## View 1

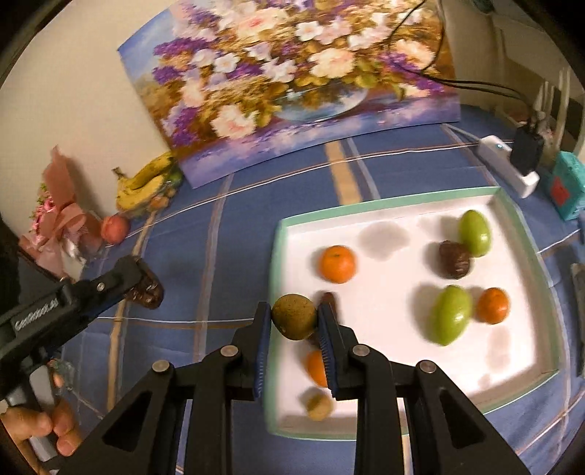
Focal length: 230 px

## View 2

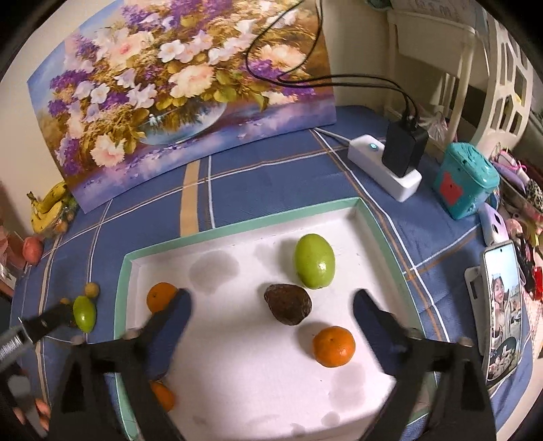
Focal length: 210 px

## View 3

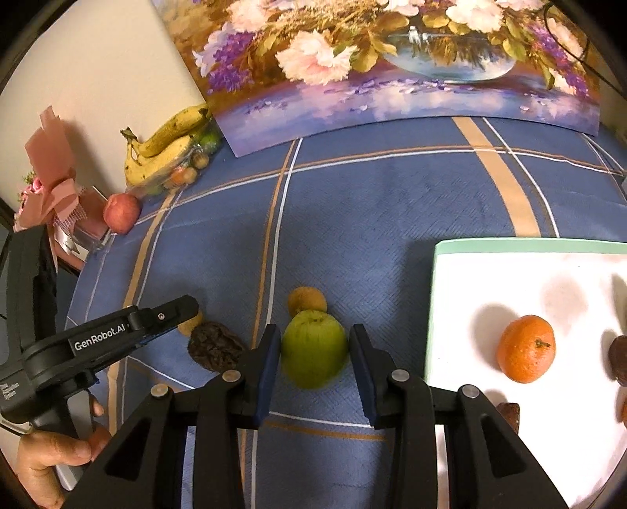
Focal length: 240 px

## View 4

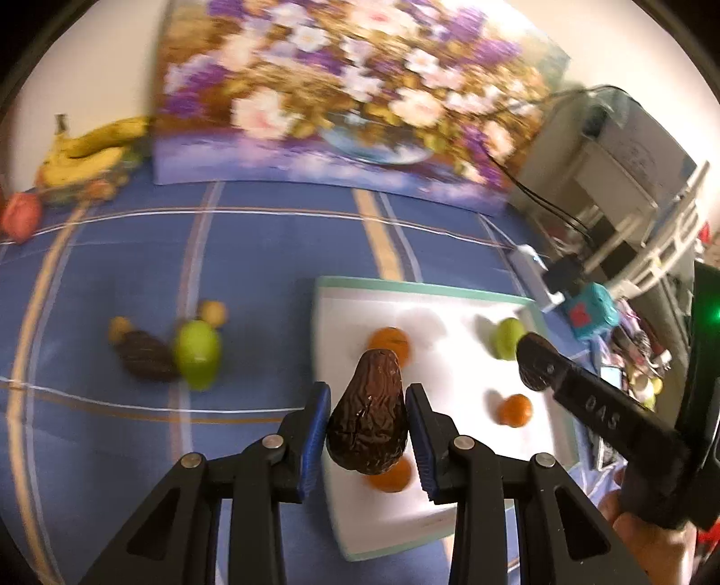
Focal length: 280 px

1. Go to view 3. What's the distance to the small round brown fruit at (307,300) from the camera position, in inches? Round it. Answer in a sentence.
Measured from the camera, the small round brown fruit at (307,300) is 6 in away.
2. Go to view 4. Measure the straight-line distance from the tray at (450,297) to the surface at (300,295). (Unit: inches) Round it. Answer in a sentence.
The tray at (450,297) and the surface at (300,295) sit about 6 in from each other.
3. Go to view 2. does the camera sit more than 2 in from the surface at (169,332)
Yes
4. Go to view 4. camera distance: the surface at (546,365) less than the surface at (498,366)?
Yes
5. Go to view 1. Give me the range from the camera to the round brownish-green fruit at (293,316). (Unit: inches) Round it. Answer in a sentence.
The distance from the camera to the round brownish-green fruit at (293,316) comes out to 4 in.
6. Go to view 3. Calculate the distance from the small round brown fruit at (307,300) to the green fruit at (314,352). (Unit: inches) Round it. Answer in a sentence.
The small round brown fruit at (307,300) and the green fruit at (314,352) are 2 in apart.
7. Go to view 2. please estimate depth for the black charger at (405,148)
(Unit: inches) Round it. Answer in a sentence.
From the lens, the black charger at (405,148) is about 7 in away.
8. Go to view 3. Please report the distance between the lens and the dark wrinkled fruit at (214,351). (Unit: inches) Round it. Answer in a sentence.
The estimated depth of the dark wrinkled fruit at (214,351) from the camera is 6 in.
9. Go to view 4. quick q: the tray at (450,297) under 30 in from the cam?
Yes
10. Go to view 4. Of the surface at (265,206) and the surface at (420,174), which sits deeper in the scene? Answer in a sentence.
When the surface at (265,206) and the surface at (420,174) are compared by camera distance, the farther is the surface at (420,174).
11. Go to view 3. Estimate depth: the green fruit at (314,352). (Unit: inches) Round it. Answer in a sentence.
The green fruit at (314,352) sits 4 in from the camera.
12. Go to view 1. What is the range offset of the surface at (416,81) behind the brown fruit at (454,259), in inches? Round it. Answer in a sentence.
How much farther the surface at (416,81) is than the brown fruit at (454,259) from the camera: 4 in.
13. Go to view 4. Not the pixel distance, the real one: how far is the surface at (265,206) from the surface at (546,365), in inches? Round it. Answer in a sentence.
The vector from the surface at (265,206) to the surface at (546,365) has a length of 13 in.
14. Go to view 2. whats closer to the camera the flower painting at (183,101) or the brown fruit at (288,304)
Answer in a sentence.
Of the two, the flower painting at (183,101) and the brown fruit at (288,304), the one nearest the camera is the brown fruit.
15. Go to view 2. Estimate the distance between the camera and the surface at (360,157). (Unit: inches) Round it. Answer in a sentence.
The distance from the camera to the surface at (360,157) comes out to 10 in.
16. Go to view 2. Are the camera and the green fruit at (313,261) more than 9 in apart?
No
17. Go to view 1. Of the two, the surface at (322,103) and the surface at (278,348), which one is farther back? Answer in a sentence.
As for the surface at (322,103) and the surface at (278,348), the farther away is the surface at (322,103).
